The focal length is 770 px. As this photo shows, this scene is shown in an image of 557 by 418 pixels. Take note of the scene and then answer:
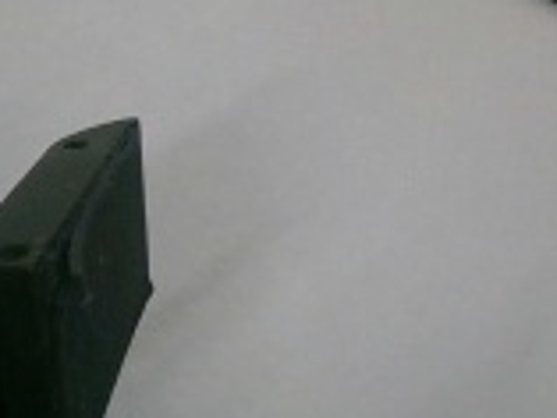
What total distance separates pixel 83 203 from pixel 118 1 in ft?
0.347

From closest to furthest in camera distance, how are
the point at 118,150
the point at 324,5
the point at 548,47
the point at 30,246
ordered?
the point at 30,246, the point at 118,150, the point at 324,5, the point at 548,47

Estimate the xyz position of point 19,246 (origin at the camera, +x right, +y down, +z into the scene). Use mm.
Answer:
(-24, 3, 72)

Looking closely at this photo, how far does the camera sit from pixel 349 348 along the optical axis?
0.162m

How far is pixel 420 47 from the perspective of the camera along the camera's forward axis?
20.3 cm

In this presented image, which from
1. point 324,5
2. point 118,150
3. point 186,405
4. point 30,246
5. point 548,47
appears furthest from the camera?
point 548,47

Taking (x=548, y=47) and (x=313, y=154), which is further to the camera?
(x=548, y=47)

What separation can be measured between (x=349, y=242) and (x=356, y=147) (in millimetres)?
25

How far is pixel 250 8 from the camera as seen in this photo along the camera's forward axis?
18.7 cm

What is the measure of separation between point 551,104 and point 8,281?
179 mm

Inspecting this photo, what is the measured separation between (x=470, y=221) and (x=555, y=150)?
39mm

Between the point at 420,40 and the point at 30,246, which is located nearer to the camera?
the point at 30,246

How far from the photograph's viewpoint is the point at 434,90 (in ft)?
0.651

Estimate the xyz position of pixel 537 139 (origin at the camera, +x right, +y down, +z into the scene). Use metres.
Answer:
(0.070, -0.019, 0.205)

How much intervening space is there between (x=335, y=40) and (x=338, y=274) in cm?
6.2

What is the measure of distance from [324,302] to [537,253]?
6.1 centimetres

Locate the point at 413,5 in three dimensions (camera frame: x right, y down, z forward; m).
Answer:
(0.037, -0.056, 0.208)

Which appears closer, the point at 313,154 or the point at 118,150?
the point at 118,150

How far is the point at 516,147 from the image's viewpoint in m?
0.201

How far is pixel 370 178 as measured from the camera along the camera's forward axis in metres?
0.181

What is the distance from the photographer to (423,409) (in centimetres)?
16.3

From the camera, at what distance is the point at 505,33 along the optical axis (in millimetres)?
217

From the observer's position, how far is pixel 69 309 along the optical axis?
0.075 m
